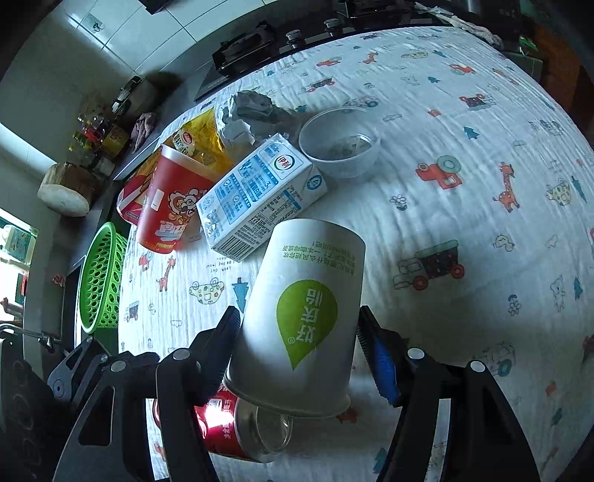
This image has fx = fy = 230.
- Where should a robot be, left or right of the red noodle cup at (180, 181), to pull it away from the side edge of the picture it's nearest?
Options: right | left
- right
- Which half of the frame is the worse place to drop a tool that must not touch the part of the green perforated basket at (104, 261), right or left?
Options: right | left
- left
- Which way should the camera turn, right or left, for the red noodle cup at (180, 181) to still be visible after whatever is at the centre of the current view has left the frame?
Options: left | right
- left
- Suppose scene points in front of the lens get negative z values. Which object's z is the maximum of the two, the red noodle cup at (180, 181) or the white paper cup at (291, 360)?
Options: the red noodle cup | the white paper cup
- the white paper cup
